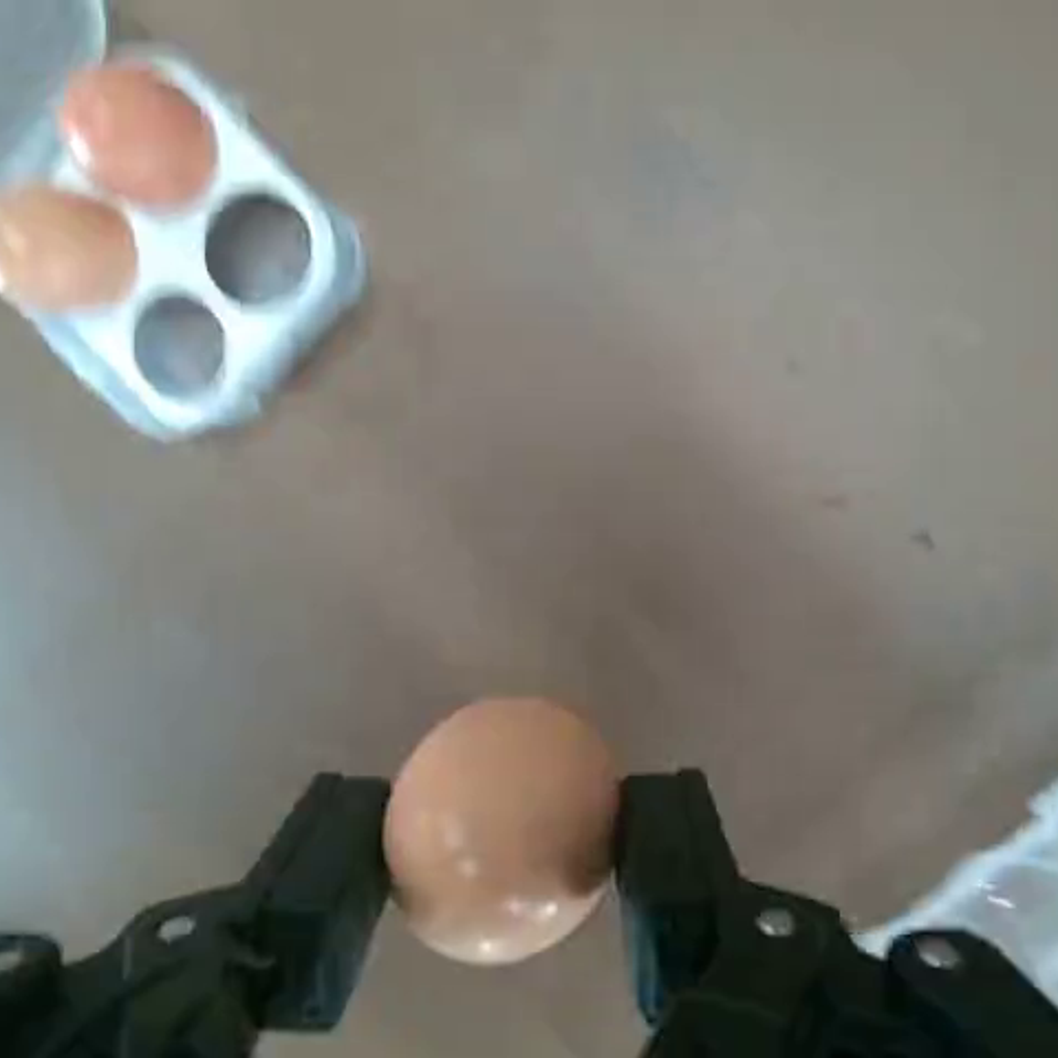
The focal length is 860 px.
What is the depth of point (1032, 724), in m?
0.304
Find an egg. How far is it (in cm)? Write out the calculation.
Position in the image: (501, 814)
Edge pixels: (483, 961), (515, 699)
Apparent size = √((515 - 483)² + (961 - 699)²) = 264 px
Actual size ≈ 3.7 cm
Distance = focal length · actual size / apparent size = 860 · 3.7 / 264 = 12.1 cm
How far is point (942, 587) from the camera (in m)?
0.300
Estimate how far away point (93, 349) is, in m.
0.305
